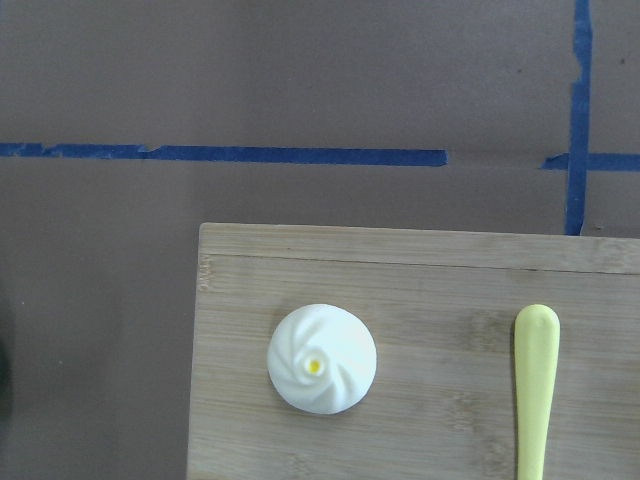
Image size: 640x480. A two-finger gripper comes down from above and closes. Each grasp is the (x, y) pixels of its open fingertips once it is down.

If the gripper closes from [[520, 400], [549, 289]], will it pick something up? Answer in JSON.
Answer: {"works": false, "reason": "finger_hits_object"}

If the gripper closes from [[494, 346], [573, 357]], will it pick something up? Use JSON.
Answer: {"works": true}

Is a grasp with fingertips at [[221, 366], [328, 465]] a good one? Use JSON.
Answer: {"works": false, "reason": "misses"}

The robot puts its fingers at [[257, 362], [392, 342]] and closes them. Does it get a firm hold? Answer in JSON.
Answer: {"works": true}

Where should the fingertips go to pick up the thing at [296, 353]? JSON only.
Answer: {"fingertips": [[271, 306], [380, 406]]}

